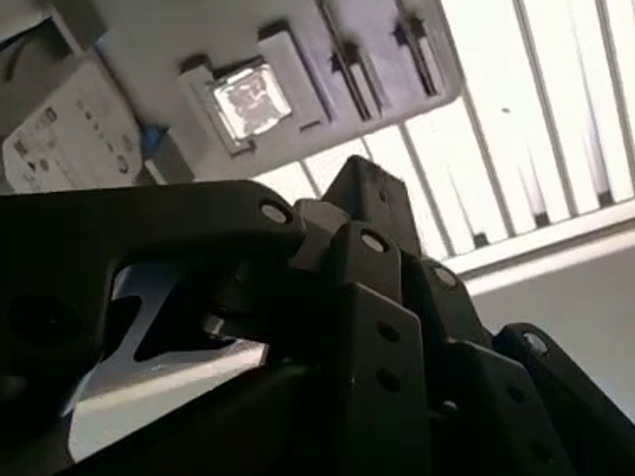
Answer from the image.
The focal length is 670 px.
Is it pixel (554, 288) or pixel (204, 453) that's closer to the camera?
Pixel (204, 453).
How far away from the viewer does pixel (78, 290) sit?
Approximately 7.8 cm.
At what distance from the camera does pixel (34, 63) appear?
Approximately 29.6 cm.
How far back is pixel (634, 199) relative to pixel (394, 325), as seen by the camera?
Approximately 30.1 cm.
I need to know: is pixel (73, 380) over 3 cm from the camera?
Yes.
